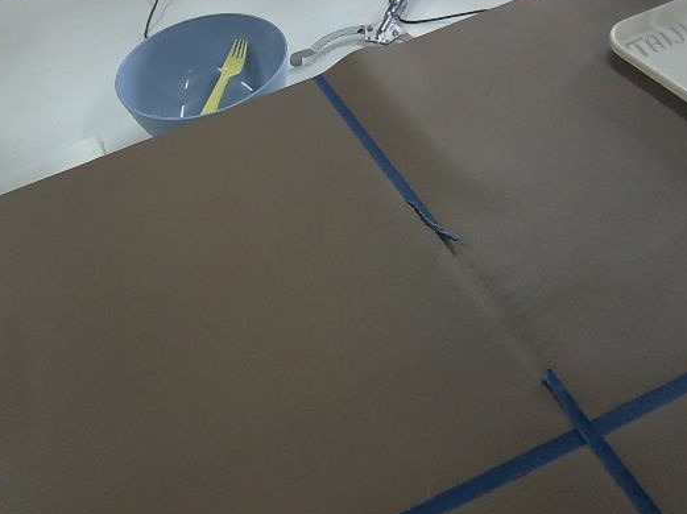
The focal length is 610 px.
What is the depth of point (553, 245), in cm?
43.2
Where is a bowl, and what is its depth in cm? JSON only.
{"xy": [168, 77], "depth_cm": 73.2}
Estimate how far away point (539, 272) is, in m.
0.420
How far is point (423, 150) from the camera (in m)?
0.516
